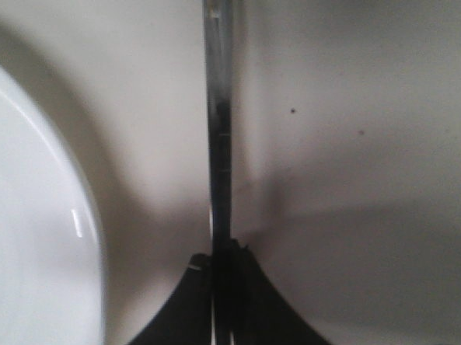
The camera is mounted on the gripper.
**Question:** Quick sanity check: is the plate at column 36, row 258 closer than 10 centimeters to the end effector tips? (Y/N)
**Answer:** Y

